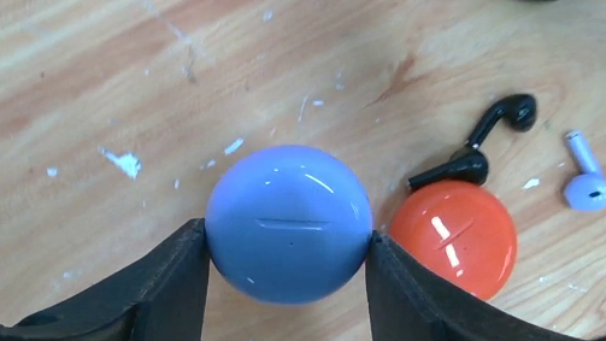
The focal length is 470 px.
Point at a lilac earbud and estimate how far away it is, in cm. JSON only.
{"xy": [589, 190], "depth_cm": 18.8}
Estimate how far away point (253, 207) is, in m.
0.13
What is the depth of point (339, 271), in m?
0.14
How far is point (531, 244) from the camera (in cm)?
19.7
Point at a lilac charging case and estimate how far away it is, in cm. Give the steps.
Position in the image: (289, 211)
Edge pixels: (206, 225), (371, 225)
Apparent size = 371 − 206 = 165 px
True size ≈ 4.7 cm
Depth = focal length × true size ÷ apparent size = 470 × 4.7 ÷ 165 = 13.4 cm
